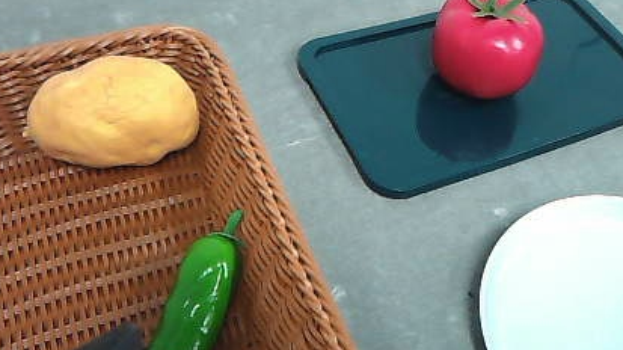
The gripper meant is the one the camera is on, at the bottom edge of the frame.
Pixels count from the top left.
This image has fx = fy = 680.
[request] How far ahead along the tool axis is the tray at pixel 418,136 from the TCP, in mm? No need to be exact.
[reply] approximately 367 mm
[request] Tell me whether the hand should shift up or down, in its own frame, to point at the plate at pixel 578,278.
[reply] down
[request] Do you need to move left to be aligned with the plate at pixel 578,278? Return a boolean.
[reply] false
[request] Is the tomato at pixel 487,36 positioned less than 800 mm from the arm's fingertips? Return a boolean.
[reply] true
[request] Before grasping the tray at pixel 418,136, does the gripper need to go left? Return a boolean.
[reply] false
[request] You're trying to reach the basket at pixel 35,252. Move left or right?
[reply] left
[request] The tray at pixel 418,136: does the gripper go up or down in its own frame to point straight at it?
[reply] down
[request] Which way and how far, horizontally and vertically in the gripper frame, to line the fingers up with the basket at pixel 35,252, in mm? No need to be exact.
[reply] left by 207 mm, then down by 108 mm
